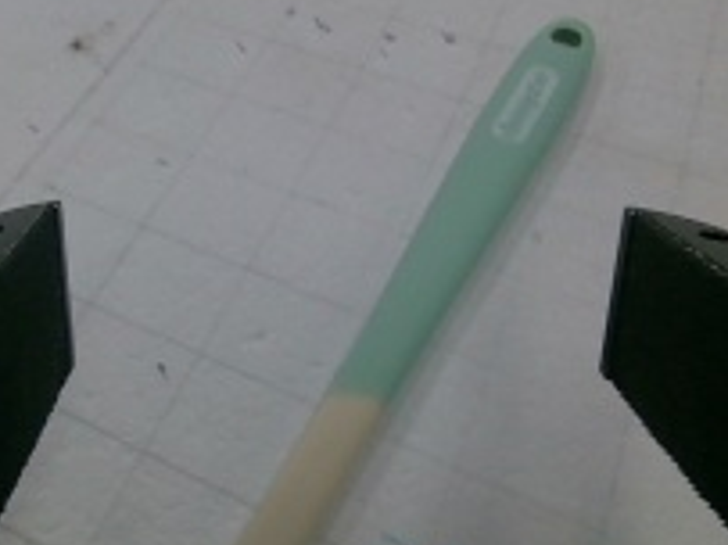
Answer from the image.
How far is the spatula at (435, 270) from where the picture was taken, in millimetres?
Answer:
Somewhere near 152 millimetres.
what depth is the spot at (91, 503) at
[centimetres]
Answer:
12.4 centimetres.
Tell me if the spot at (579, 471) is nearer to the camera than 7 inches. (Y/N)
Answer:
Y
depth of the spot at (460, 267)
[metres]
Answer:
Maybe 0.153 metres.
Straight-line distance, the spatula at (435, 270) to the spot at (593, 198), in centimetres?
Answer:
Close to 3.8 centimetres.
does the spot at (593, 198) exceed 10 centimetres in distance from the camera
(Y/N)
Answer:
Y
